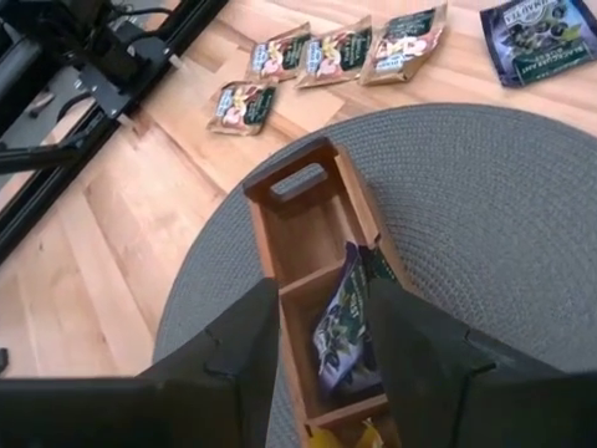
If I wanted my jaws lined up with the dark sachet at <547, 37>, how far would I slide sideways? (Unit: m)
0.172 m right, approximately.

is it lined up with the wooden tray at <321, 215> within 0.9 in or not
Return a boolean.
false

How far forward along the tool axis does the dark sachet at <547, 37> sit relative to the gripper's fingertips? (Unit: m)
About 0.215 m.

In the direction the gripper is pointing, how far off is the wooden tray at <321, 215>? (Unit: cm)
19.6 cm more.

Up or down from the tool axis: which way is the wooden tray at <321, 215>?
Move down.

